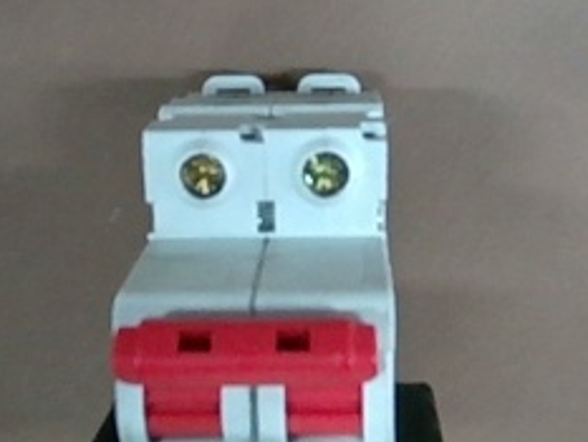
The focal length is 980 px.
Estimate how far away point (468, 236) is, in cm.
19.0
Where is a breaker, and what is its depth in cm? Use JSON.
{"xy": [256, 316], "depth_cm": 13.0}
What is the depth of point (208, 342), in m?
0.128
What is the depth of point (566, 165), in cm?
18.7
